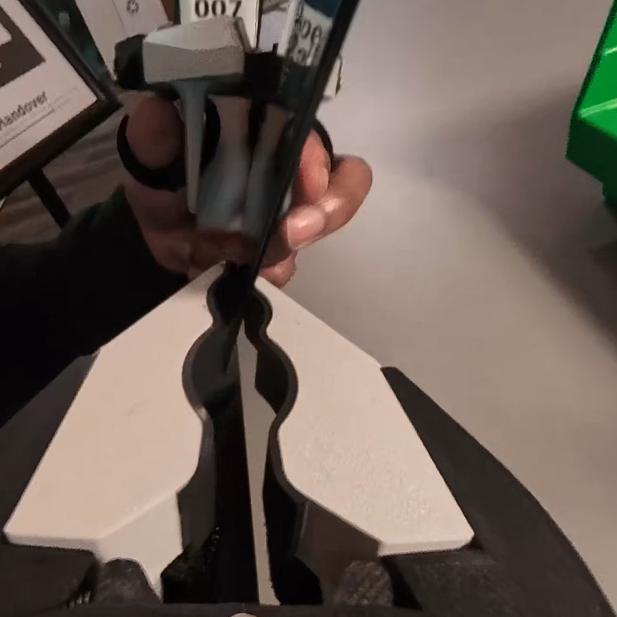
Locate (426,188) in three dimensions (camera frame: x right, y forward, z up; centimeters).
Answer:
(7.3, 33.2, 7.9)

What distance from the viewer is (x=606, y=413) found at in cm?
20.3

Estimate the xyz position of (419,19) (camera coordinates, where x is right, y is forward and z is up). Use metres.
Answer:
(0.114, 0.549, 0.314)

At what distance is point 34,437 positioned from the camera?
7.2 centimetres

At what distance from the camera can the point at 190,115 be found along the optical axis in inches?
5.83

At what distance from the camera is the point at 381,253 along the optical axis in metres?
0.296

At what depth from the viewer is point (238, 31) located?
12.2cm

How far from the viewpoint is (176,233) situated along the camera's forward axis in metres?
0.222

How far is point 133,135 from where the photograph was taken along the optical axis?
17.7 centimetres

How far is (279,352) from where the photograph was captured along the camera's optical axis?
10.0cm

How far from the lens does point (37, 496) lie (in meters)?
0.064

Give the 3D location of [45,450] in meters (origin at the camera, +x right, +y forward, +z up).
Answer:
(-0.043, 0.071, -0.023)
